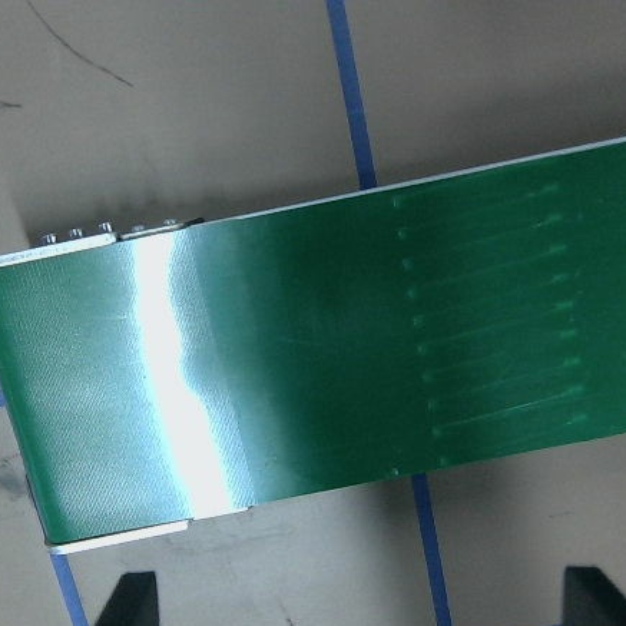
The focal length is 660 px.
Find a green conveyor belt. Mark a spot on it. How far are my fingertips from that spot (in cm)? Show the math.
Where the fingertips would meet: at (354, 584), depth ~ 16.0 cm
Green conveyor belt: at (221, 366), depth ~ 34.3 cm
Forward = object depth - fingertip depth = 34.3 - 16.0 = 18.3 cm
Right of the fingertips ~ -5.5 cm
Down from the fingertips ~ -4.6 cm
Distance = sqrt(forward**2 + right**2 + down**2) = sqrt(18.3**2 + (-5.5)**2 + (-4.6)**2) = 19.7 cm
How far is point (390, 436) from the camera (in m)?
0.350
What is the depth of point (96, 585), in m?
0.443
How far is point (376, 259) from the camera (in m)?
0.334
